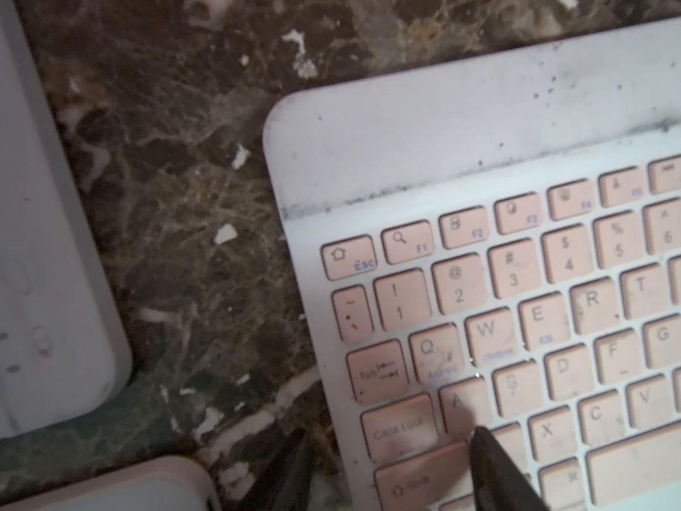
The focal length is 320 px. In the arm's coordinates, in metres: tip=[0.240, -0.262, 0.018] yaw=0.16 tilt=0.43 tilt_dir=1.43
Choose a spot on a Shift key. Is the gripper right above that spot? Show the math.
Shift key: at (431, 478)
Where the gripper would land: (388, 446)
Error right in the image ≈ 0.013 m
Error up in the image ≈ -0.009 m
Image right, in the arm's axes = (cos(yaw), sin(yaw)) = (cos(0.16), sin(0.16)) = (0.987, 0.159)
Image up, in the arm's axes = (-sin(yaw), cos(yaw)) = (-0.159, 0.987)
Move = error right × image right + error up × image up = 0.013 × (0.987, 0.159) + (-0.009) × (-0.159, 0.987) = (0.014, -0.007) m
Target = tip + move = (0.240, -0.262) + (0.014, -0.007) = (0.254, -0.269) m
Length of the move = √(0.014² + (-0.007)²) = 0.016 m
Lined up (within 0.02 m)? 0.016 < 0.02, so yes
